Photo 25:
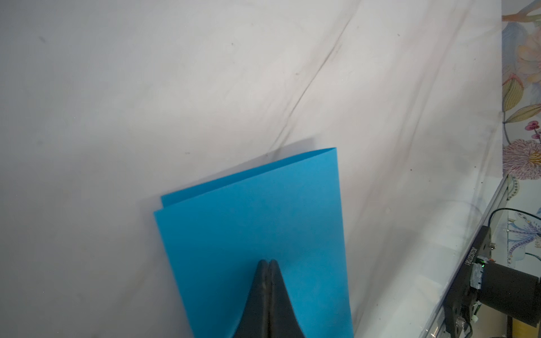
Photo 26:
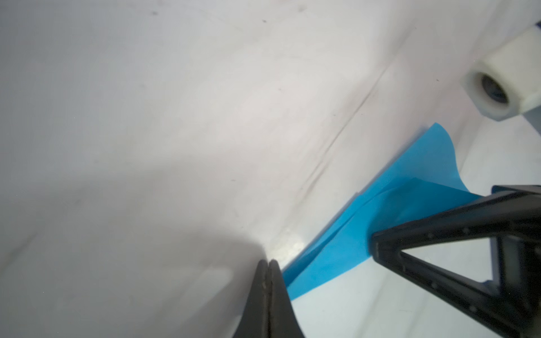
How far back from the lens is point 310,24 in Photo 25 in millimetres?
112mm
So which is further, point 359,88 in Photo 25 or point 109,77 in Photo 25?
point 359,88 in Photo 25
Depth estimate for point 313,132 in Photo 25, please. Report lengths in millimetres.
118mm
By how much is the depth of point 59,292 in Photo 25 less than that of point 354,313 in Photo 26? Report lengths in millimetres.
58mm
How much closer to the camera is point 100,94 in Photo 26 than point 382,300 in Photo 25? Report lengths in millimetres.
105mm
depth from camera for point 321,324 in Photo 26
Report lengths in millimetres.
112mm
